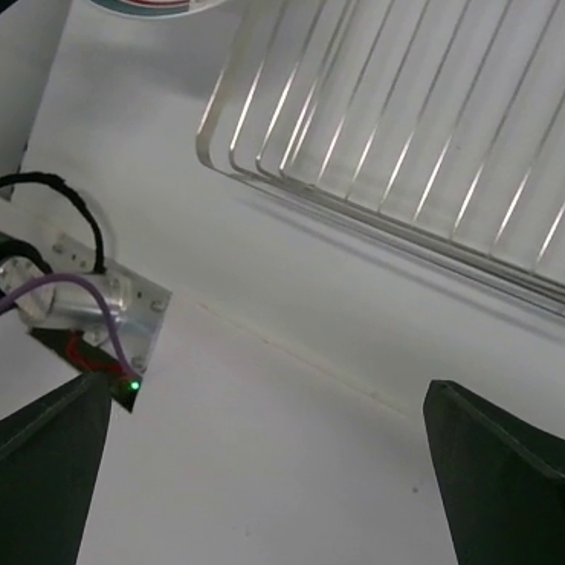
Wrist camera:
If the camera swivels sideways, in which direction, right or left, does the rack at (504, 106) get centred before it is lost?
A) right
B) left
Answer:
A) right
After a quarter turn to the right, which edge would the rack at (504, 106) be closer to, the top or bottom?
A) top
B) bottom
Answer:
B) bottom
